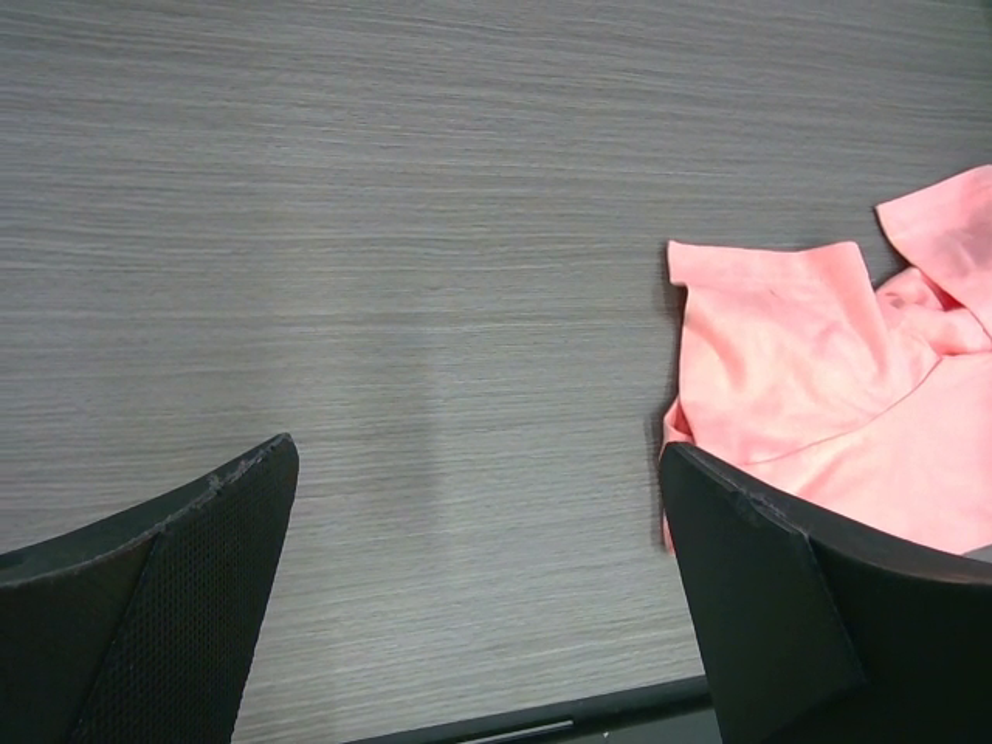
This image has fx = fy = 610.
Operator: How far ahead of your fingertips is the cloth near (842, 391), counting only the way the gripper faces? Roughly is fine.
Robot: Roughly 17 centimeters ahead of the tips.
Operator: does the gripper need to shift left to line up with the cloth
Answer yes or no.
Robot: No.
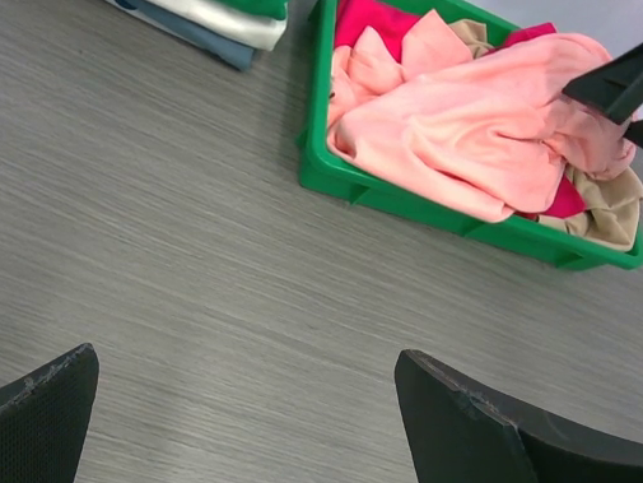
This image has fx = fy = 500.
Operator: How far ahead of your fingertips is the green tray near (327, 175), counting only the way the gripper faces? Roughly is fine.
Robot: Roughly 26 centimeters ahead of the tips.
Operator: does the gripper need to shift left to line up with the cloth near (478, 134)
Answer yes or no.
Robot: No.
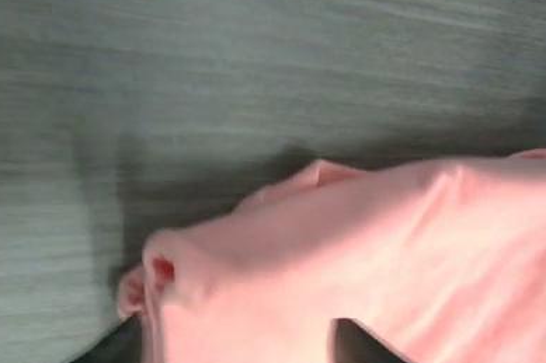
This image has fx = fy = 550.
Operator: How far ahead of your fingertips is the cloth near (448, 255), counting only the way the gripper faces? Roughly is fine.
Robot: Roughly 7 centimeters ahead of the tips.
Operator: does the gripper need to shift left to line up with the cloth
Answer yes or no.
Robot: No.
